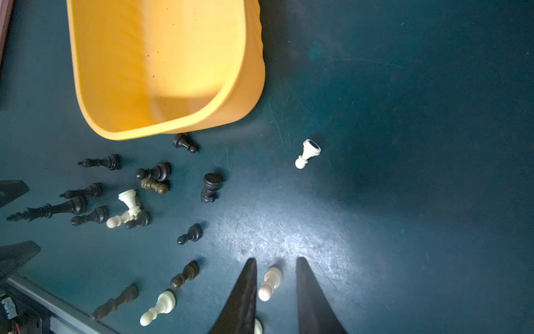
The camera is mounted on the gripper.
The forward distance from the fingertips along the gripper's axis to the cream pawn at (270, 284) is 0.042 m.
